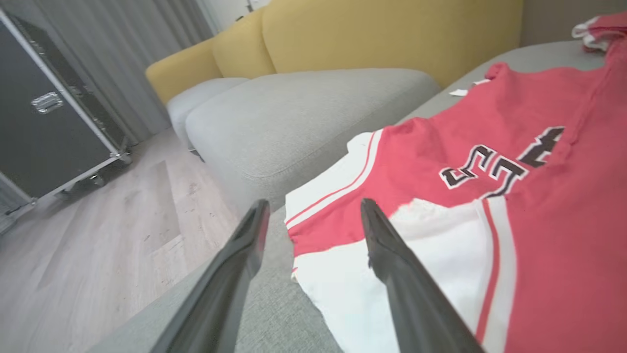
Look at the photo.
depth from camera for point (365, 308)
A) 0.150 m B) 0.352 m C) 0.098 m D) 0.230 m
A
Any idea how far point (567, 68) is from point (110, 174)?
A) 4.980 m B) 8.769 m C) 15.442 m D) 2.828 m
D
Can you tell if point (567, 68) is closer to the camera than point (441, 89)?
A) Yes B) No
A
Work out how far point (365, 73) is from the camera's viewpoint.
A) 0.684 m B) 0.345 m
A
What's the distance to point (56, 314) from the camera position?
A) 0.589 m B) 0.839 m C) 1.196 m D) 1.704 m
B
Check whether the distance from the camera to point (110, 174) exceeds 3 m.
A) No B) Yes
A
